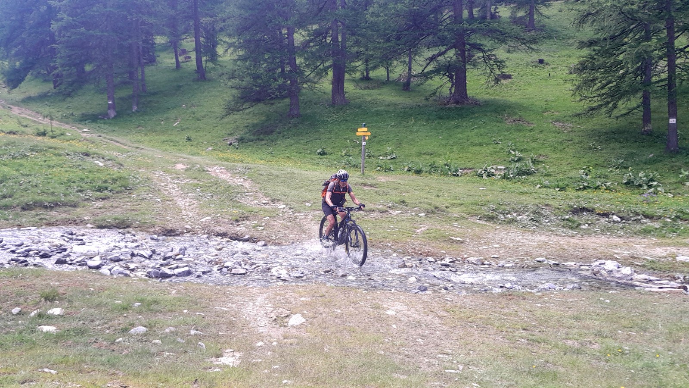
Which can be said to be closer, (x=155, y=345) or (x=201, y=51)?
(x=155, y=345)

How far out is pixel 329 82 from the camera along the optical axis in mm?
44938

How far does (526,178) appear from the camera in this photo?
21.1 m

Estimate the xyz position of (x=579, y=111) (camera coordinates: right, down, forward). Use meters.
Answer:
(15.07, -5.25, 28.12)

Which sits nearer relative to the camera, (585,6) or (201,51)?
(585,6)

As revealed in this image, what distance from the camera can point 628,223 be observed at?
14.3 m

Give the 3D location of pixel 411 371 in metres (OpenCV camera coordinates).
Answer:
(0.82, 2.18, 5.41)

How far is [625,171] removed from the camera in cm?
2081

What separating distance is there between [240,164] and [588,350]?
60.4 feet

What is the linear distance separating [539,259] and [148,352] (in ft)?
30.6

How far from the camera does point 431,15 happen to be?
31.5 meters

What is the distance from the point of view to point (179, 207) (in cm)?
1442

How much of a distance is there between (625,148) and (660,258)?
1426 cm

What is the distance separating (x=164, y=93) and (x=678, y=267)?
148 ft

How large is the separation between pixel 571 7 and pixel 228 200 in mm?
30136

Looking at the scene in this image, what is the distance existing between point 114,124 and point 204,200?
26565 millimetres

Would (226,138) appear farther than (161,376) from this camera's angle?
Yes

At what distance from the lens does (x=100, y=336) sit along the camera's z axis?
5.79 m

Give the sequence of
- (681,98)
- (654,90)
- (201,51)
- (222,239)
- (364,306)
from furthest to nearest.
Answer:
(201,51) > (681,98) > (654,90) > (222,239) > (364,306)

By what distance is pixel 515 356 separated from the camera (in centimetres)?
583

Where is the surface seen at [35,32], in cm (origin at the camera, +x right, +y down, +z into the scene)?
(-3418, -1779, 4859)

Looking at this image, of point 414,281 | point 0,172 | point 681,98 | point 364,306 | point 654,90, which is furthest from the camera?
point 681,98

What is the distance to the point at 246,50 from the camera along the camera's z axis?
112 feet
